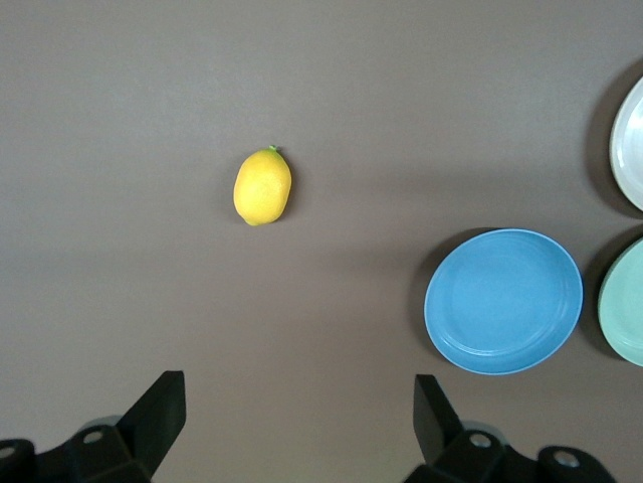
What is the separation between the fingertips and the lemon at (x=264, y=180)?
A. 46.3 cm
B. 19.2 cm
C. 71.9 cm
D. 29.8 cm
D
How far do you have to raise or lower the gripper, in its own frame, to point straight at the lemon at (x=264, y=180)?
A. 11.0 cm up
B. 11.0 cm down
A
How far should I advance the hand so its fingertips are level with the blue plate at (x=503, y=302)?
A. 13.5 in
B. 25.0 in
A
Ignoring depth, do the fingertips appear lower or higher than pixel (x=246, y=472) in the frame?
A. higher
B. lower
A
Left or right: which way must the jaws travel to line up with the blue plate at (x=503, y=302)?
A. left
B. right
B
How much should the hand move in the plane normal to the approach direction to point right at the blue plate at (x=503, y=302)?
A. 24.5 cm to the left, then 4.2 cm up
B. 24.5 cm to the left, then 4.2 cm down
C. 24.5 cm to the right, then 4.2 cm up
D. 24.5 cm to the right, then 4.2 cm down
D
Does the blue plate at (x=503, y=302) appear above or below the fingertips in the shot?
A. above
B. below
A
